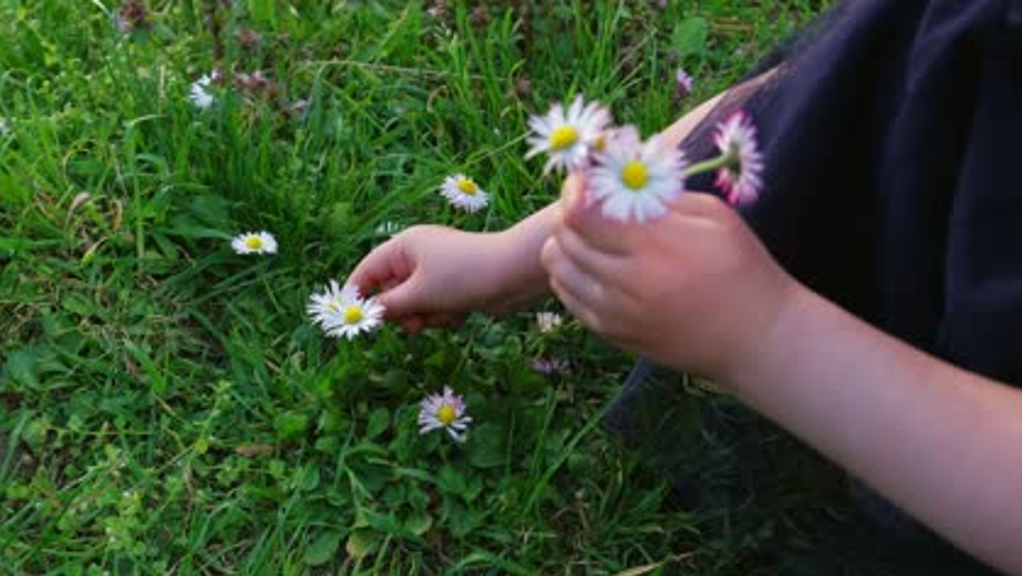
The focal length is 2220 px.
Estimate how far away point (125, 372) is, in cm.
95.9
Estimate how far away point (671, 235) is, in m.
0.692
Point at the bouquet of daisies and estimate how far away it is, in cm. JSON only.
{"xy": [642, 159], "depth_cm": 64.8}
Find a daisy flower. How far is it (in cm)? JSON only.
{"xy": [635, 176], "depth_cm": 65.0}
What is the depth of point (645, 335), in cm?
72.0
